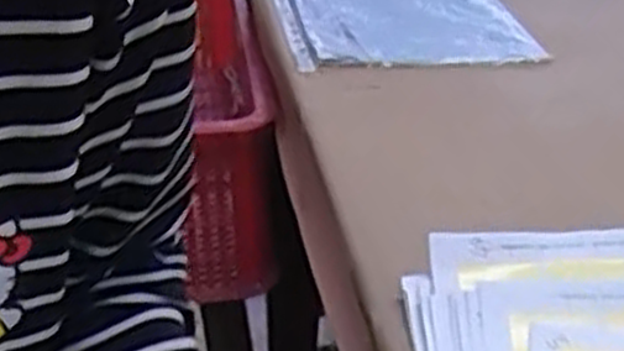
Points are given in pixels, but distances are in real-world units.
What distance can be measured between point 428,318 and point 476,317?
2.5 centimetres

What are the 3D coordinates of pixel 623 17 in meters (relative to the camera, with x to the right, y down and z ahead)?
(0.314, -0.159, 0.958)

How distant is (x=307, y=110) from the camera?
0.727 m

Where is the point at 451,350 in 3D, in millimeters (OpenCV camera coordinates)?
(69, 86, 479)

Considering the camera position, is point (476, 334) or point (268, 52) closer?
point (476, 334)

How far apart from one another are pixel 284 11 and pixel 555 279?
489mm

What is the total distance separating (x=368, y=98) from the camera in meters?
0.774

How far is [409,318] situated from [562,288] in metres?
0.082

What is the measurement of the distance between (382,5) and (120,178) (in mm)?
590

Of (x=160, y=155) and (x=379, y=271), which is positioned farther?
(x=379, y=271)

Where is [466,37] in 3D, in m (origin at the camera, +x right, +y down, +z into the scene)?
(0.140, -0.125, 0.870)

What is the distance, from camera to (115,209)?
0.406 meters

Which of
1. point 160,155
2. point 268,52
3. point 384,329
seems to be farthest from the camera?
point 268,52

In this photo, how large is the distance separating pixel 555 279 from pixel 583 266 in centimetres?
2.0

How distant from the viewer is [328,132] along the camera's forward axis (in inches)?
27.23

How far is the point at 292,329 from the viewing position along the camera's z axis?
135.7 cm

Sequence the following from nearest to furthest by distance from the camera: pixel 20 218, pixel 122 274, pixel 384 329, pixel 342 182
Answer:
1. pixel 20 218
2. pixel 122 274
3. pixel 384 329
4. pixel 342 182

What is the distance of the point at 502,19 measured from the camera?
89.6 cm

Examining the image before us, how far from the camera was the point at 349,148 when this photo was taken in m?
0.668

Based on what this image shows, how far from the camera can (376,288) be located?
1.757 feet

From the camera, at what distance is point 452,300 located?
1.646 ft

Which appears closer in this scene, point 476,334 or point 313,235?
point 476,334

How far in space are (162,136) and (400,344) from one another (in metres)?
0.176
